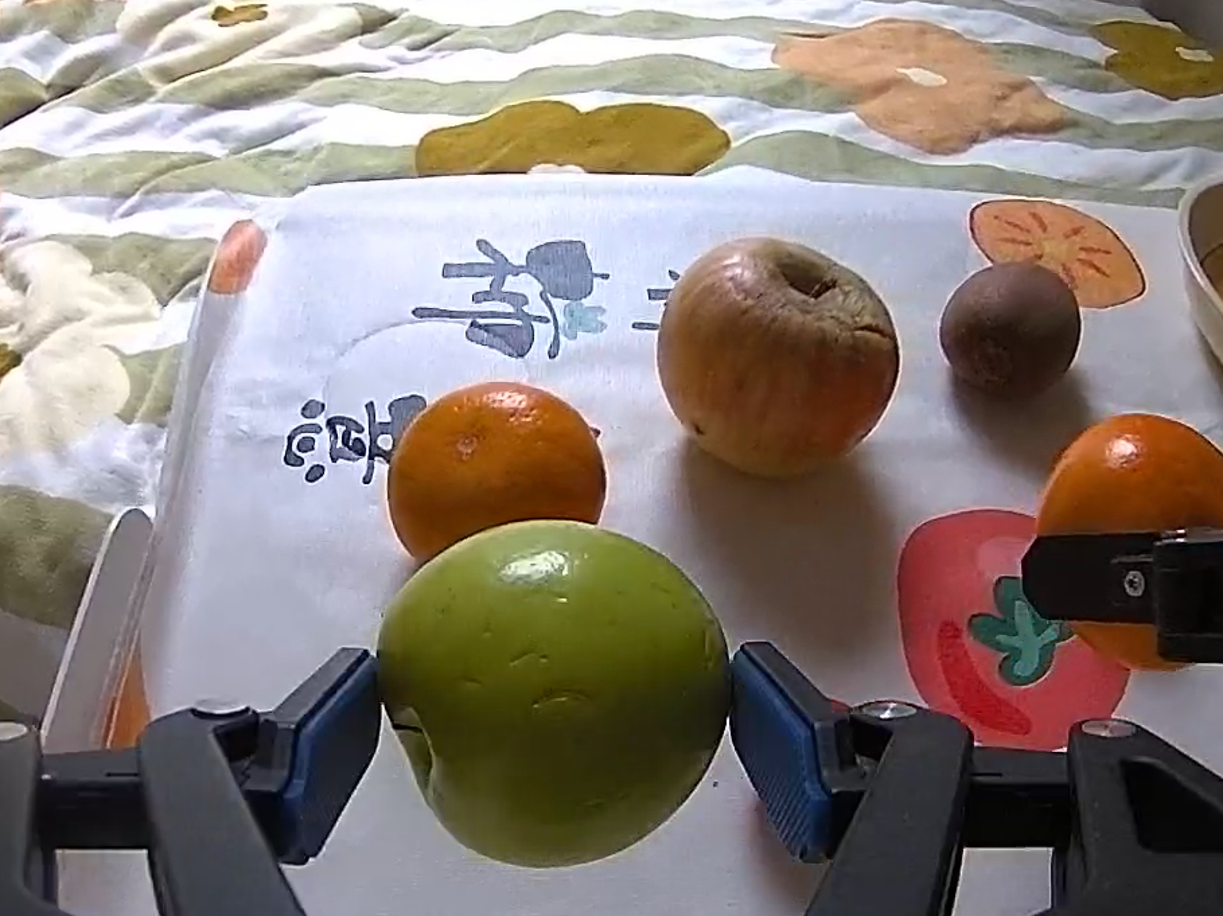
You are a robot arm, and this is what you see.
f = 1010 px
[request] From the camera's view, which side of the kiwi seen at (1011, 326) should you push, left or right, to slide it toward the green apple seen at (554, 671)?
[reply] right
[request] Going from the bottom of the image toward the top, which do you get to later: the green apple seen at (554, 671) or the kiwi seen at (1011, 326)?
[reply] the kiwi
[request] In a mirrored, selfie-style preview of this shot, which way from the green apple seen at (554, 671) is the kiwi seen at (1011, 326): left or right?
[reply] left
